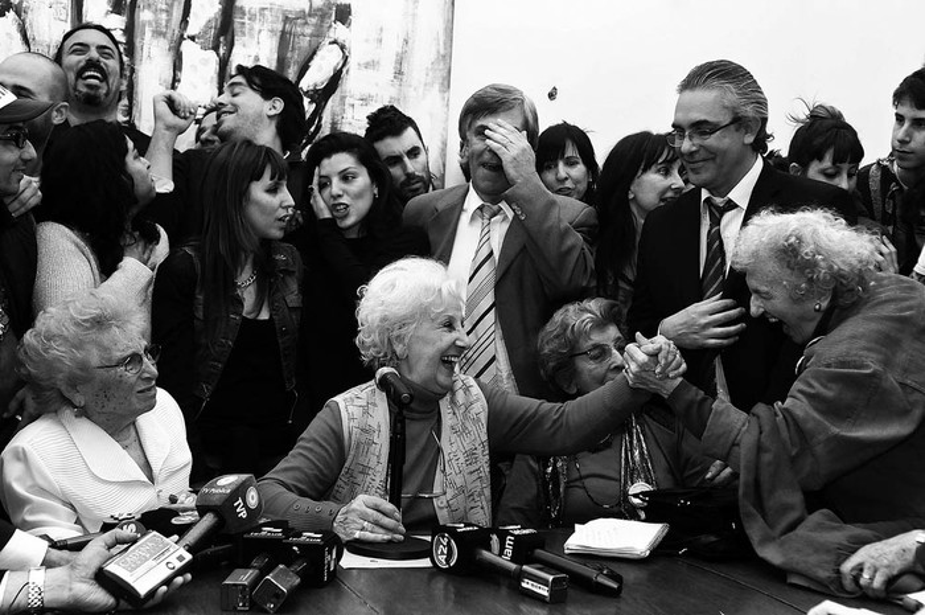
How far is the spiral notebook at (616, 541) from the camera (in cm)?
308.2
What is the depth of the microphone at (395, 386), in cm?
276.1
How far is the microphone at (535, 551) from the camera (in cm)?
272.7
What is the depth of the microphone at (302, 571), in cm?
261.9
